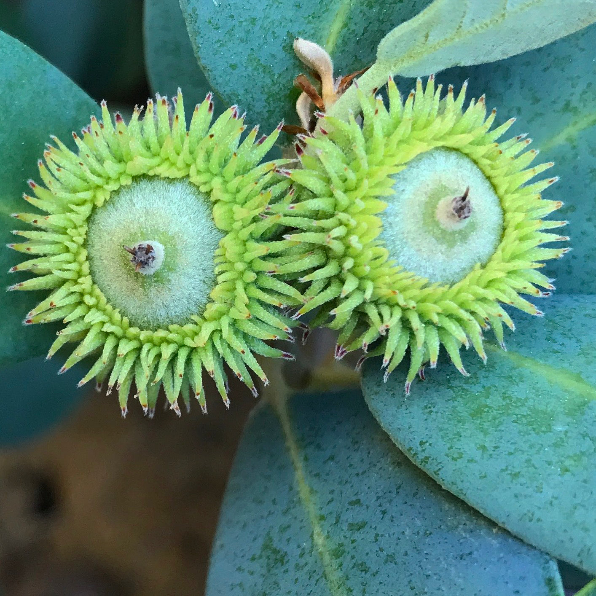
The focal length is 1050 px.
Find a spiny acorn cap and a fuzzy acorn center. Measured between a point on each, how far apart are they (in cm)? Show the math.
Spiny acorn cap: pixel (168, 247), depth ≈ 9.7 cm
Fuzzy acorn center: pixel (154, 251), depth ≈ 9.5 cm
Difference across the image ≈ 0.1 cm
Depth difference = 9.7 - 9.5 = 0.2 cm
Total distance = √(difference across the image² + depth difference²) = √(0.1² + 0.2²) = 0.2 cm
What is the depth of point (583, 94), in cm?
11.4
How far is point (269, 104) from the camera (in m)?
0.113
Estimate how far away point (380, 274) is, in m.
0.096
